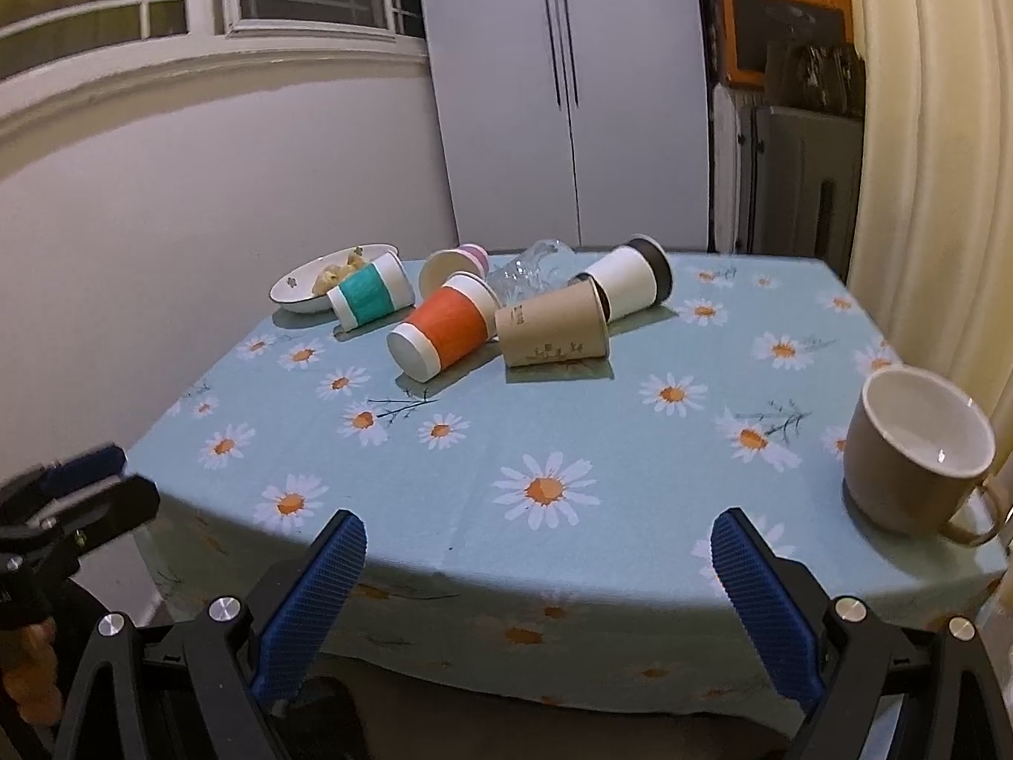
Input: Which way should a virtual pan shift the view, right or left, so that the beige mug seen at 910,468 drifts toward the centre?
Output: Right.
Input: Applying a synthetic depth-of-field filter focused right near the lens, which would lose less detail, the beige mug or the brown paper cup seen at 555,327?
Output: The beige mug.
Input: Would a student be correct in claiming the camera is closer to the brown paper cup seen at 555,327 than to the beige mug?
Output: No.
Input: If you trim the photo inward from its right edge, which gets cut off first, the orange-sleeved cup seen at 451,324 or the beige mug?
Output: The beige mug.
Input: Suppose the image is rotated 180 degrees. Which of the beige mug or the brown paper cup seen at 555,327 would end up nearer the bottom edge?
Output: The brown paper cup.
